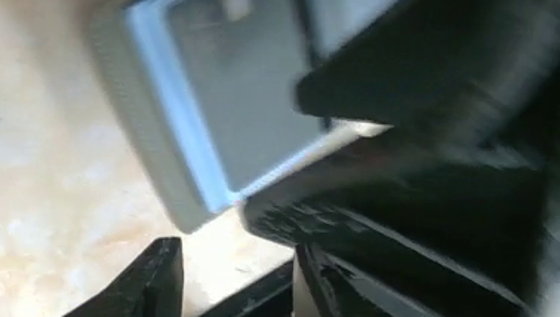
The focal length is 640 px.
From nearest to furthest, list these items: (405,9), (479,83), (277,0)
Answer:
1. (479,83)
2. (405,9)
3. (277,0)

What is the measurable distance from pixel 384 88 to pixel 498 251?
0.223ft

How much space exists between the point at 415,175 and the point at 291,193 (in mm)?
35

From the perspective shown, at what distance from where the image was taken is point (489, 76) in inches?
4.46

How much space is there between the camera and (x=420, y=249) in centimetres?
15.2

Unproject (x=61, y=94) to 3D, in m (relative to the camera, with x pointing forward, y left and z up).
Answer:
(0.207, 0.072, 0.021)

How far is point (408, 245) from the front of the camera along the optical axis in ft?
0.503

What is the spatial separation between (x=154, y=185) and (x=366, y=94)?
0.094 meters

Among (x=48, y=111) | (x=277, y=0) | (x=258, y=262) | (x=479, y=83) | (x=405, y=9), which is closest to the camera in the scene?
(x=479, y=83)

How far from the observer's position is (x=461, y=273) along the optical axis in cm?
14.9

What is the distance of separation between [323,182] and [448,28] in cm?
5.6

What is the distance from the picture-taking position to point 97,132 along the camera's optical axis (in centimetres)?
22.1

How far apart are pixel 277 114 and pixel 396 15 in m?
0.084

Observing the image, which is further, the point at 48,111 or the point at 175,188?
the point at 175,188

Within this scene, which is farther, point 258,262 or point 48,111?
point 258,262

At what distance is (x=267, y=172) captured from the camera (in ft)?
0.863

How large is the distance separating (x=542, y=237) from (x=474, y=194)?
0.054 feet

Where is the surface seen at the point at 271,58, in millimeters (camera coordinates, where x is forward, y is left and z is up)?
(236, 4, 37)

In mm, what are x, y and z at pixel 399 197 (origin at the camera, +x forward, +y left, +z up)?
(151, -27, -9)

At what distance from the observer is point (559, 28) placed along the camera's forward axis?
0.335 feet

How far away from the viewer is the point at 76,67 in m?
0.206

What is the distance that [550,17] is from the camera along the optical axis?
0.331ft

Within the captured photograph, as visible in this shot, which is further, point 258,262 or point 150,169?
point 258,262
